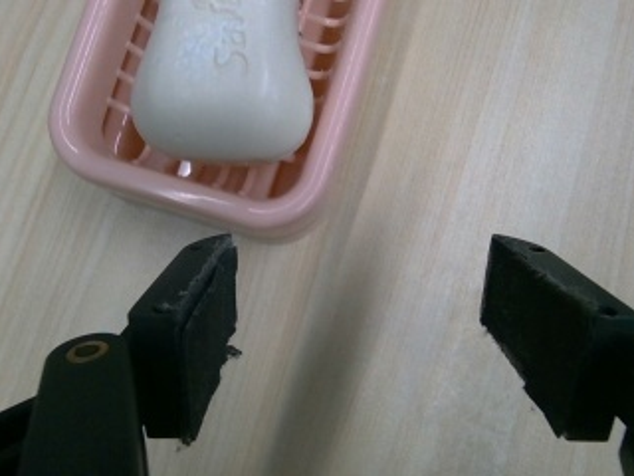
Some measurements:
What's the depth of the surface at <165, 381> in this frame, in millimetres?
About 69 millimetres

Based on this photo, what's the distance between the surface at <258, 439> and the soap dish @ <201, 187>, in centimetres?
About 8.8 centimetres

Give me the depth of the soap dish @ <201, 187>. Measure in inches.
About 4.9 inches

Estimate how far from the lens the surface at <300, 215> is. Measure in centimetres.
About 12.2 centimetres

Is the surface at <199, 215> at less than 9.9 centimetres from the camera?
No

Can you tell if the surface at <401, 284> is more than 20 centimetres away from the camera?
No

